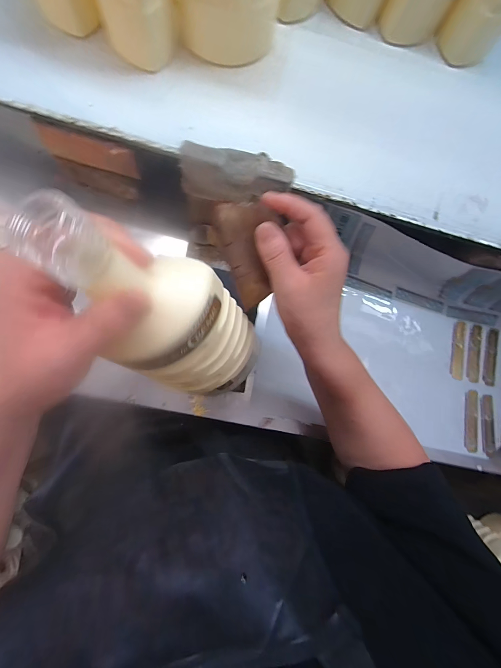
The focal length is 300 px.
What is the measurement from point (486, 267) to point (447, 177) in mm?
129

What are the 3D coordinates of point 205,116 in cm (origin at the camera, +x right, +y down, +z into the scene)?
(-5.2, -24.8, 33.9)

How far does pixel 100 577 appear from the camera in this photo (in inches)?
8.58

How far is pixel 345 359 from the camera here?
0.276 m

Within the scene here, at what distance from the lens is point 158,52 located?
32.3 centimetres

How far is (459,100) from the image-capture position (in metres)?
0.378

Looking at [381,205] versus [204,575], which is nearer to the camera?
[204,575]

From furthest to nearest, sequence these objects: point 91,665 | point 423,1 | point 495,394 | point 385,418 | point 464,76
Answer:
point 495,394 > point 464,76 > point 423,1 > point 385,418 > point 91,665

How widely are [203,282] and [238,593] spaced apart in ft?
0.672

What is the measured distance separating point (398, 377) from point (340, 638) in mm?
384

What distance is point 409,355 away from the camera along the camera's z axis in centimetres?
47.8

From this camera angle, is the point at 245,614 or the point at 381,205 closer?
the point at 245,614

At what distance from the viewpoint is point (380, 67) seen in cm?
38.0

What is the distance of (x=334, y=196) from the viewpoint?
340mm

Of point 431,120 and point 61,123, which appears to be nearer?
point 61,123

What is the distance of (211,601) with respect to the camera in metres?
0.195

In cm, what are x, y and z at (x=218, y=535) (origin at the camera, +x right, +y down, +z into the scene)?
(-2.5, 15.6, 23.0)

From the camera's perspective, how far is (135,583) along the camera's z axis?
21.3 cm

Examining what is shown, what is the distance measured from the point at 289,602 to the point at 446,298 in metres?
0.468

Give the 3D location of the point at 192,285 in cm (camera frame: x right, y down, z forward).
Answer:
(-3.6, -3.0, 18.6)

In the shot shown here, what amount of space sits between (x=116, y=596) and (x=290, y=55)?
568 mm

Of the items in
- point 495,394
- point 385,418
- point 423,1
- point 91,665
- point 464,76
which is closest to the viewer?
point 91,665

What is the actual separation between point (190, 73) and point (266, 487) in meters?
0.452
